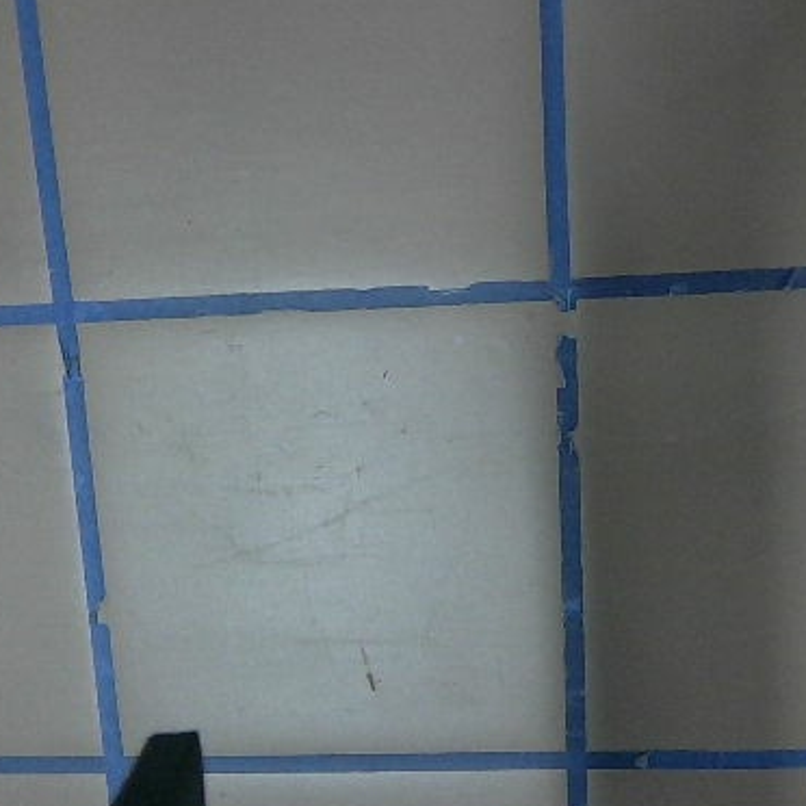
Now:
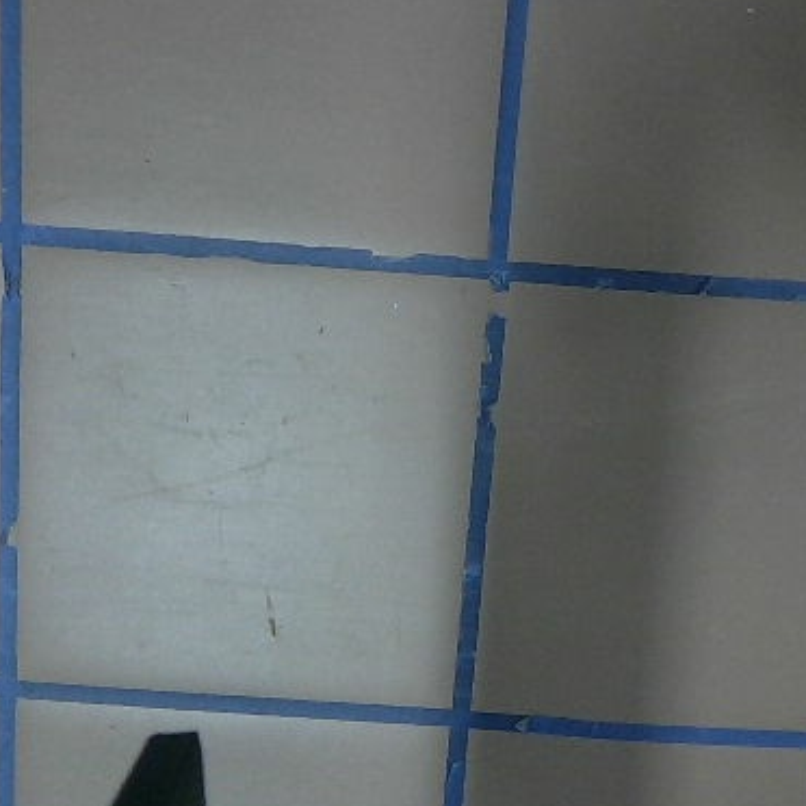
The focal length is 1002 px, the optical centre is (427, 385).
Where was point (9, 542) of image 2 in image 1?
[100, 620]
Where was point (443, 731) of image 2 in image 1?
[560, 774]
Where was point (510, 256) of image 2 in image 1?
[573, 273]
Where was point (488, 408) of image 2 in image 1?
[568, 435]
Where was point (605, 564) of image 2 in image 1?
[713, 586]
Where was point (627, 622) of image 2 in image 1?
[744, 645]
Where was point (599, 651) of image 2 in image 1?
[717, 677]
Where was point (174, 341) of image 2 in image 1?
[237, 402]
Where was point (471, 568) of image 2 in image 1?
[570, 603]
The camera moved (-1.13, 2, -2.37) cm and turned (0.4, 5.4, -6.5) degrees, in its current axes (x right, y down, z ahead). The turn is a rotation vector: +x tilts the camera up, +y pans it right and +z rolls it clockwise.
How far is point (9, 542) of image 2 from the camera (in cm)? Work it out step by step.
In image 1: (100, 620)
Lens distortion: small
Without the rotation = (100, 620) rotated by (-0.4, -5.4, 6.5) degrees = (-35, 591)
Disparity in y = 591 − 542 = 49 px
Pixels from centre = 591 − 385 = 206 px
Depth = (focal length × move down − pixels from centre × move ahead) / disparity = (1002 × 2 − 206 × (-2.37)) / 49 = (2004 − (-488.22)) / 49 = 2492.22 / 49 = 50.9 cm
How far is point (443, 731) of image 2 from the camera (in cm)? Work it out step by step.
In image 1: (560, 774)
Lens distortion: small
Without the rotation = (560, 774) rotated by (-0.4, -5.4, 6.5) degrees = (420, 787)
Disparity in y = 787 − 731 = 56 px
Pixels from centre = 787 − 385 = 402 px
Depth = (focal length × move down − pixels from centre × move ahead) / disparity = (1002 × 2 − 402 × (-2.37)) / 56 = (2004 − (-952.74)) / 56 = 2956.74 / 56 = 52.8 cm
